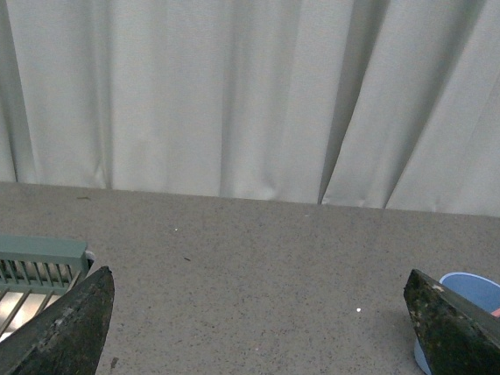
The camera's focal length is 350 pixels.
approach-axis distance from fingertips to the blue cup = 20.9 centimetres
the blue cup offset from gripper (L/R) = Right by 27.0 centimetres
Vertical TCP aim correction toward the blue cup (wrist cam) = Down
